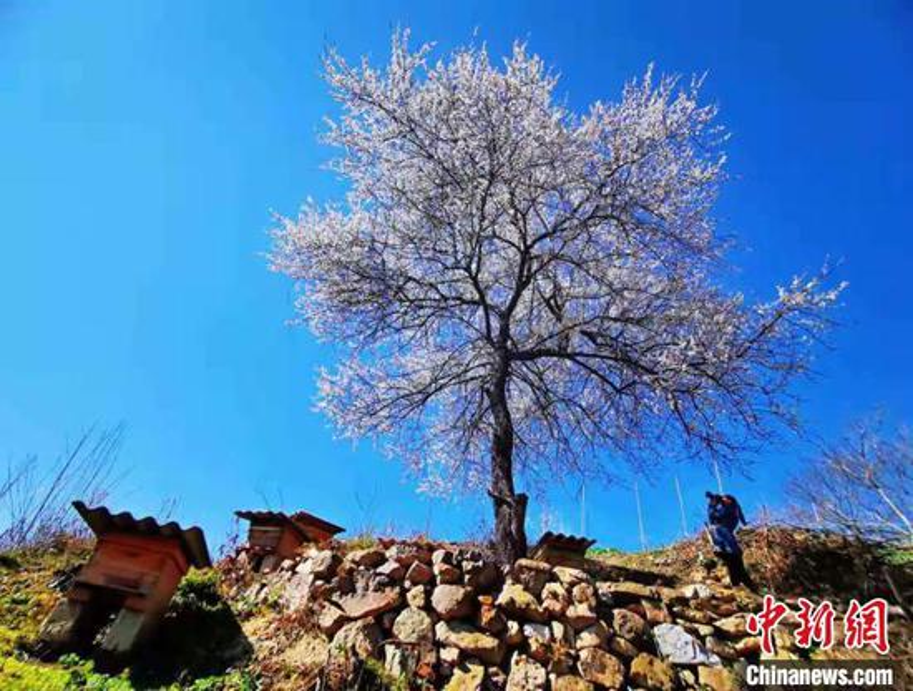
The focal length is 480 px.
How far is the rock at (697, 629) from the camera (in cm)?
428.1
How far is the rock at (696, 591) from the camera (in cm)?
467.2
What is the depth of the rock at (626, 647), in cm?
403.5
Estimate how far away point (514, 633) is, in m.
3.977
